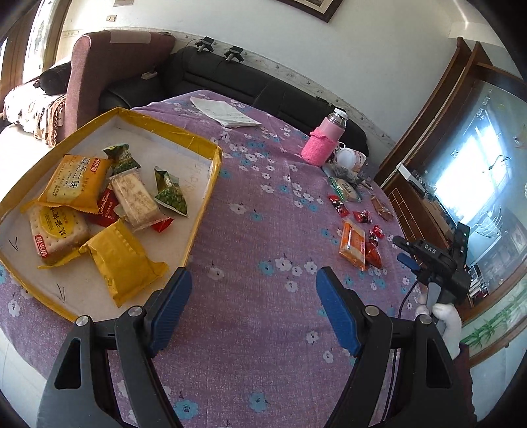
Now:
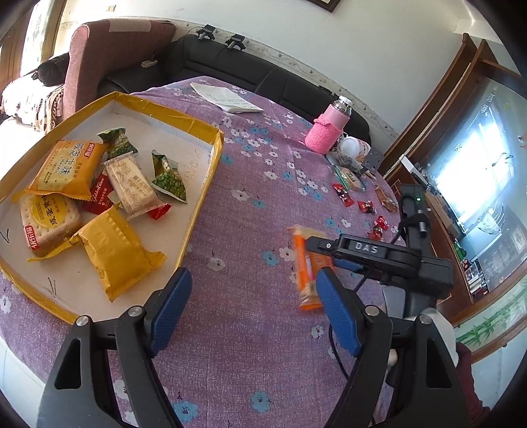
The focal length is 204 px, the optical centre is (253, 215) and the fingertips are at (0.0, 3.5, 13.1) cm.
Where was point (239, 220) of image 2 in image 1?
[237, 232]
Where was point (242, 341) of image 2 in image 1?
[240, 345]
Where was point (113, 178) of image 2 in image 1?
[118, 193]
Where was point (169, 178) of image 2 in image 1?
[171, 193]
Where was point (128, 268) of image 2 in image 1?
[134, 276]
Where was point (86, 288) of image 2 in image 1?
[94, 294]
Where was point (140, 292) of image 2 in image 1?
[143, 296]
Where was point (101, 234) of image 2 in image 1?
[108, 245]
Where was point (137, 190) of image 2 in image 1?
[141, 204]
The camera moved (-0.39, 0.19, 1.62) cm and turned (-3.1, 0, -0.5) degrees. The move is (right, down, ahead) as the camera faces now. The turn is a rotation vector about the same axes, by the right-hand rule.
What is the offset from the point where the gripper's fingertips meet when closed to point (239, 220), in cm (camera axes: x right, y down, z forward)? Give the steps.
In image 1: (237, 232)
Lens distortion: small
Without the rotation = (237, 232) rotated by (3.1, 0, 0.5) degrees = (237, 221)
Parallax in x = 237 - 239 = -2 px, too small to triangulate
Estimated depth ≈ 26.5 cm
Right of the camera = (x - centre x) × depth / focal length = (239 - 253) × 26.5 / 204 = -1.8 cm
Down from the camera = (y - centre y) × depth / focal length = (220 - 215) × 26.5 / 204 = 0.6 cm
Offset = (right, down, depth) - fingertips = (-1.8, 0.6, 26.5) - (0.0, 3.5, 13.1) = (-1.8, -2.9, 13.4) cm
Between the fingers? no
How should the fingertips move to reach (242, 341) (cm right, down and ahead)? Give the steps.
In image 1: (240, 345)
Lens distortion: too large to triangulate
Estimated depth ≈ 16.7 cm
Right of the camera ≈ -1.0 cm
Down from the camera ≈ 12.0 cm
Offset = (right, down, depth) - fingertips = (-1.0, 12.0, 16.7) - (0.0, 3.5, 13.1) = (-1.0, 8.5, 3.6) cm
Between the fingers? no
